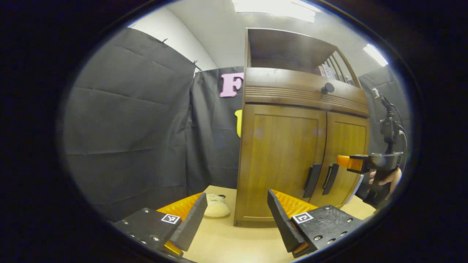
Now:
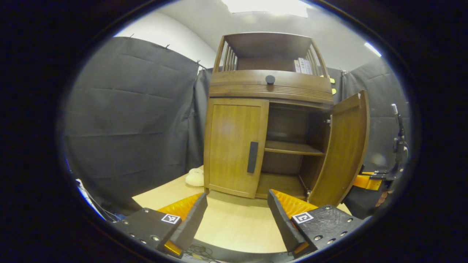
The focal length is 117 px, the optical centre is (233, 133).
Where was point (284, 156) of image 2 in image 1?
hidden
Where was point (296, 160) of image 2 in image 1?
hidden
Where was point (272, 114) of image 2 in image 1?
hidden
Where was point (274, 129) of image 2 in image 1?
hidden
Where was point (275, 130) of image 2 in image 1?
hidden
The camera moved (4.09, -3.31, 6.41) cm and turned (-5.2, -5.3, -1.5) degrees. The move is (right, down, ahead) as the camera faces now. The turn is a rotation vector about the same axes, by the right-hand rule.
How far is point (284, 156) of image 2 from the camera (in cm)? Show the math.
Same point in image 1: hidden, so can't triangulate
Depth ≈ 79.6 cm
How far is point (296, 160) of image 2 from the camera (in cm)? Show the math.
Same point in image 1: hidden, so can't triangulate
Depth ≈ 76.4 cm
